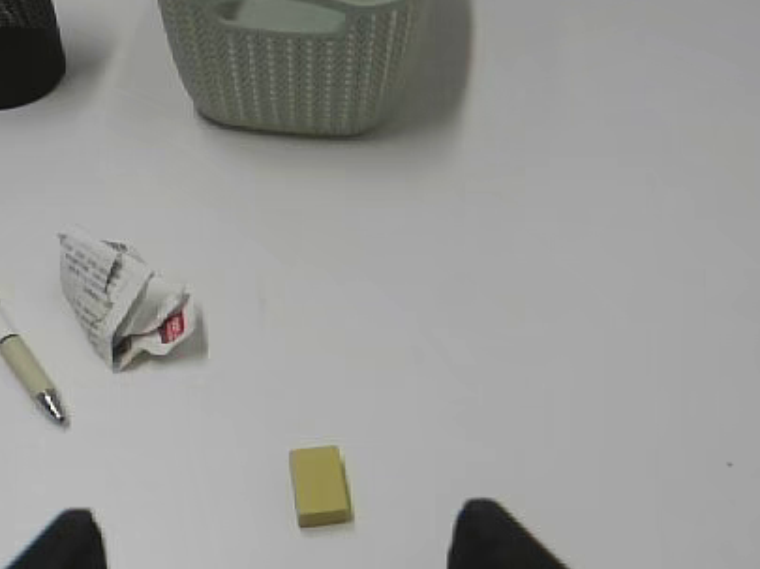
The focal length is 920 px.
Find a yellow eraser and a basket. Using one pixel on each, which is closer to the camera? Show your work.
Yellow eraser: at (316, 466), depth ≈ 38.3 cm
Basket: at (304, 51), depth ≈ 47.7 cm
Comparison: 38.3 < 47.7
Closer to the camera: yellow eraser
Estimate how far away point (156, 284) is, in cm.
43.1
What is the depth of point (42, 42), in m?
0.545
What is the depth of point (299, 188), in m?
0.506
